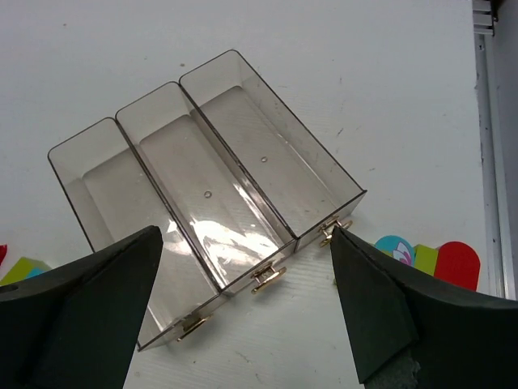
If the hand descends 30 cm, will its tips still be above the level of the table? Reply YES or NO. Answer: NO.
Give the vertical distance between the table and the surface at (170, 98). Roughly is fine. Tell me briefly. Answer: Its height is 4 cm.
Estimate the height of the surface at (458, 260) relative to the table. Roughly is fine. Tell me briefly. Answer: Its height is 3 cm.
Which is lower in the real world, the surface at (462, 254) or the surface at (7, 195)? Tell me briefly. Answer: The surface at (7, 195) is lower.
